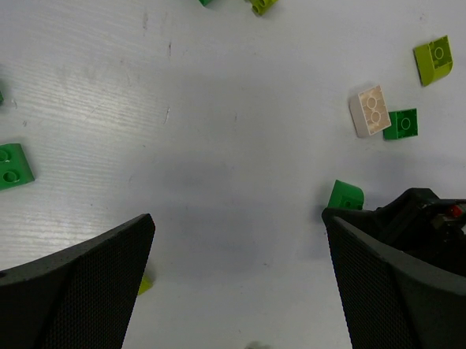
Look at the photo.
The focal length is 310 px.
**A horizontal line sweeps up the photo from the bottom edge. Which of the green lego at pixel (345, 194) or the pale peach lego at pixel (369, 110) does it touch first?**
the green lego

**Which side of the green lego at pixel (345, 194) do I put my fingers on to slide it closer to the gripper, right or left, in the camera view?**
right

**Cutting away the image from the bottom up, is the green lego at pixel (345, 194) gone before the pale peach lego at pixel (369, 110)?**
yes

